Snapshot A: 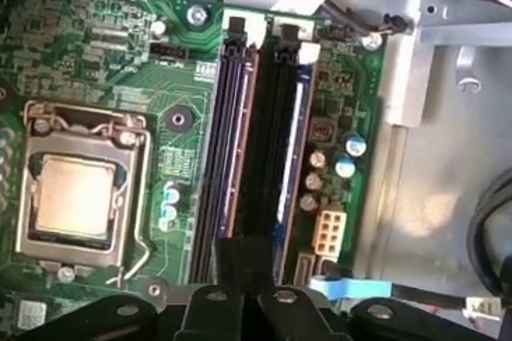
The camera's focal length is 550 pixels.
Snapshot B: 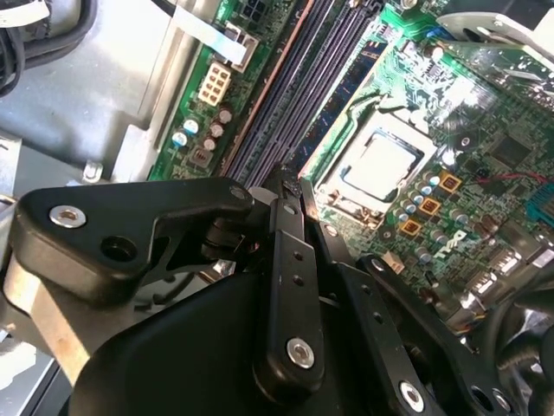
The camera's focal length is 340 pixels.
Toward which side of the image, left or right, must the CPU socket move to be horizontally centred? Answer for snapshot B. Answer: left
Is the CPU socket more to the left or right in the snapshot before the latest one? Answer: left
